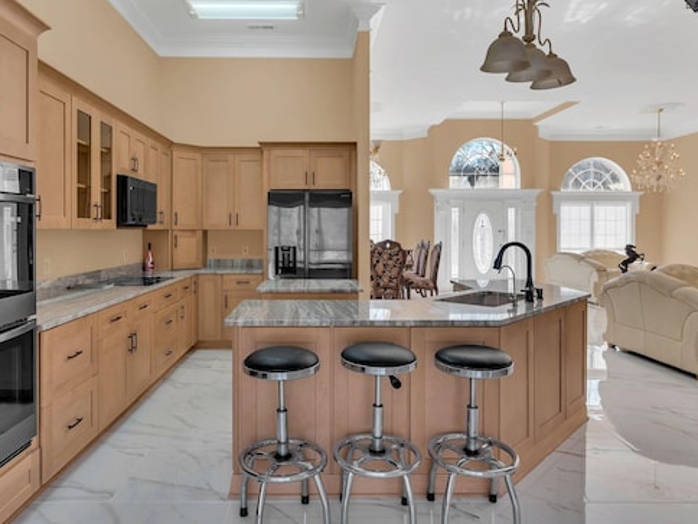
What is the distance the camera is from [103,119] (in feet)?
11.9

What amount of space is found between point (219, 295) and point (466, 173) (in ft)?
23.1

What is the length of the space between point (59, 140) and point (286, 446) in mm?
2316

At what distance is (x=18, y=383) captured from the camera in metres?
2.13

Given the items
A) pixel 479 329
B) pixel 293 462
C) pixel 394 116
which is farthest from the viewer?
pixel 394 116

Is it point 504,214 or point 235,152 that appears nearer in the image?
point 235,152

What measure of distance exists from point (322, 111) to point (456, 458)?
4331 millimetres

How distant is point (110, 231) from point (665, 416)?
474 centimetres

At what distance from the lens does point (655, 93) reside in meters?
8.11

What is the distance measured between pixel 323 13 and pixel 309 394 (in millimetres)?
3936

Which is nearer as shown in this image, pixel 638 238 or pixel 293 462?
pixel 293 462

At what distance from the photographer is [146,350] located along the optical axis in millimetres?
3866

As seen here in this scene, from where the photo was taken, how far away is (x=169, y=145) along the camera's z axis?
5308 mm

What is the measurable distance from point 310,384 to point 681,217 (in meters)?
11.0

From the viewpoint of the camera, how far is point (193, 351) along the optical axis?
5445 millimetres

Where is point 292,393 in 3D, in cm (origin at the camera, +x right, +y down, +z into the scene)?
(-30, 67, 256)

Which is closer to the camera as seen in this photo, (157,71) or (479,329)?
(479,329)

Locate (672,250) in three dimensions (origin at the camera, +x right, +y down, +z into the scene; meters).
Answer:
(6.85, -0.25, 11.18)

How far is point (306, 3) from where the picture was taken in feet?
15.4

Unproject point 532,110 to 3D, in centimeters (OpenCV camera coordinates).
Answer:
(356, -296, 1006)

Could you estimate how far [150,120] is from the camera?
539 cm

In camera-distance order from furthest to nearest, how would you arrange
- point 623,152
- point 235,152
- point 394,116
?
point 623,152
point 394,116
point 235,152

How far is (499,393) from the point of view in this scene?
106 inches
